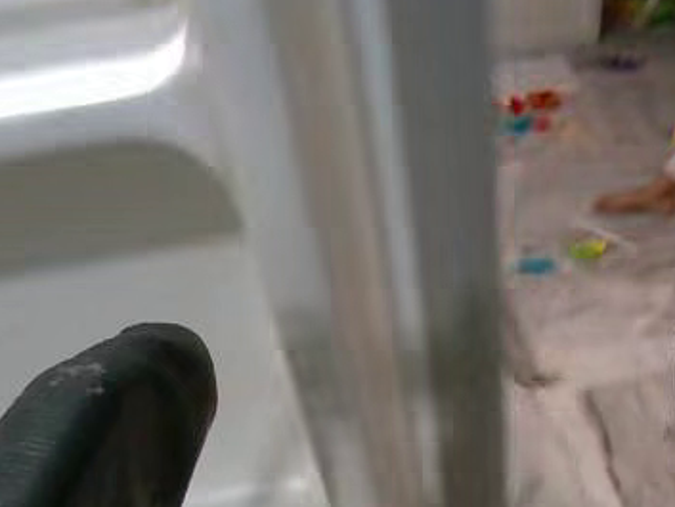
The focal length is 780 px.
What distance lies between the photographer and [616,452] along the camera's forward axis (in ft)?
3.563

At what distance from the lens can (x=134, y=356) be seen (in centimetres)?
8.3

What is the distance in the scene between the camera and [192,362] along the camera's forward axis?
97mm

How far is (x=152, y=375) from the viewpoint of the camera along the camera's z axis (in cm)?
8.3

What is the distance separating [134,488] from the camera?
77mm

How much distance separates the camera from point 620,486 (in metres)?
1.038

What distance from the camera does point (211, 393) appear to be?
0.105 metres
